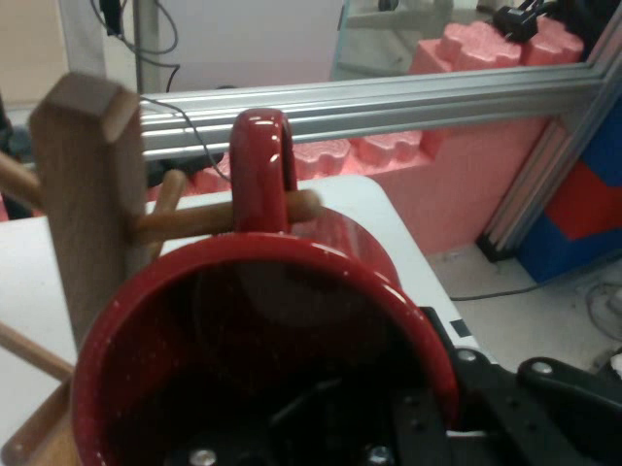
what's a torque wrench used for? it's used to tighten a bolt or nut to a specific torque.
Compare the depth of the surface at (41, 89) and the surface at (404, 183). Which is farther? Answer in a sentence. My answer is the surface at (404, 183).
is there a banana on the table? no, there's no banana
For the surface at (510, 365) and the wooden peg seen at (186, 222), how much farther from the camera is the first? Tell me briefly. 97.7 cm behind.
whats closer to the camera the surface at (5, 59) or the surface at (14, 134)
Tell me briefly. The surface at (14, 134), I think.
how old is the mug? i can't tell how old the mug is just from the photo.
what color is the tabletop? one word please white
